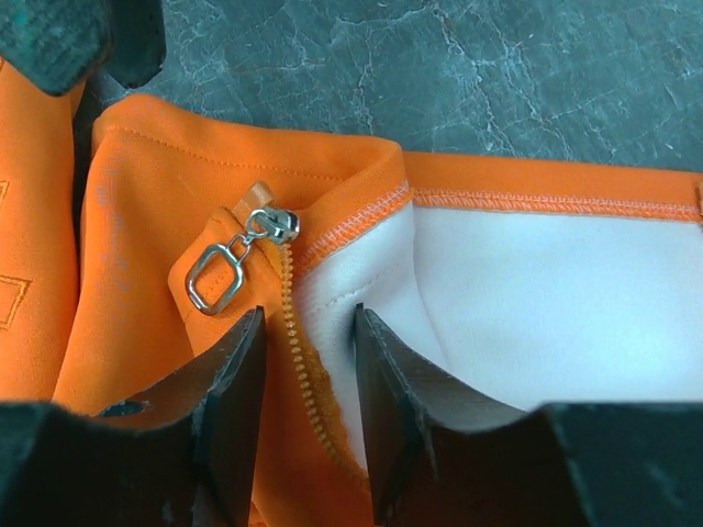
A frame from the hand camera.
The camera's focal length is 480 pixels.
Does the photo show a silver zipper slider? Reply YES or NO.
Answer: YES
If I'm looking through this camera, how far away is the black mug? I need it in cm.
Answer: Not found
